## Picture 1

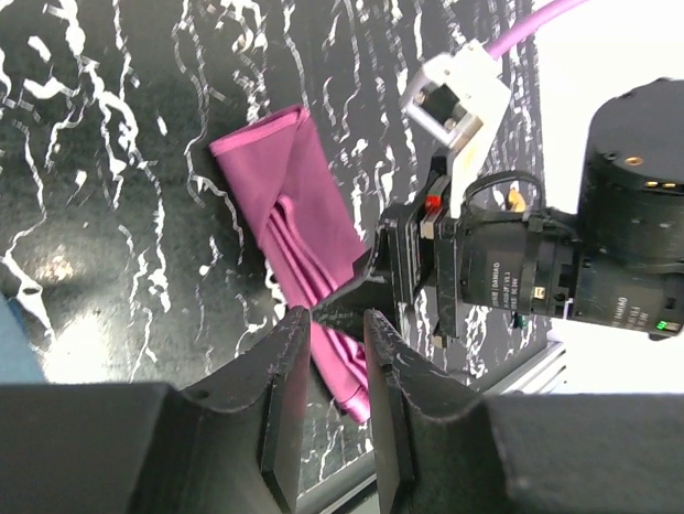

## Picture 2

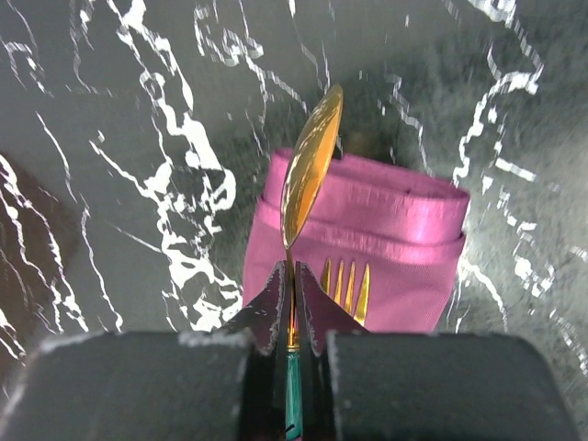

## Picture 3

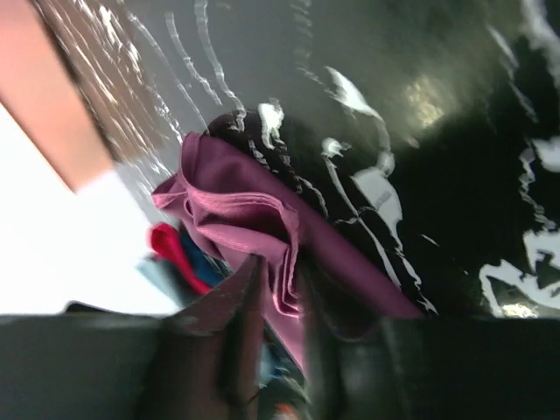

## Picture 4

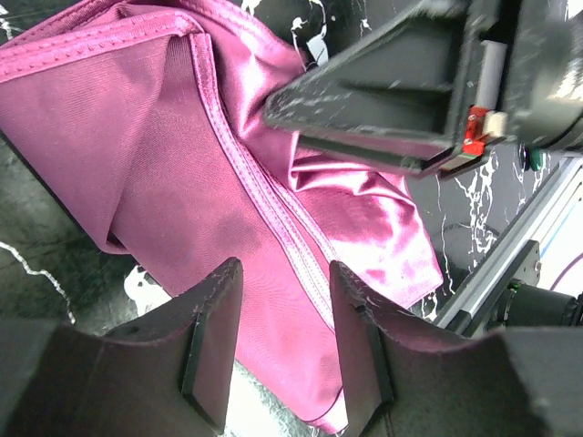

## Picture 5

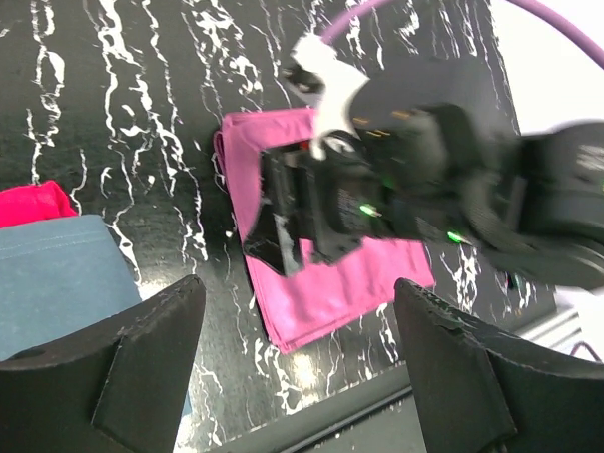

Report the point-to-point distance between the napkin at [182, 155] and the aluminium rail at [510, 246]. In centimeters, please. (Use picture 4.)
41.5 centimetres

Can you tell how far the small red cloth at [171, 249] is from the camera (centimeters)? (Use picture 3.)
40.0 centimetres

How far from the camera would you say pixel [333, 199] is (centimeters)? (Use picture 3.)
12.0 centimetres

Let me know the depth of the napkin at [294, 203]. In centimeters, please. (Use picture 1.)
32.2 centimetres

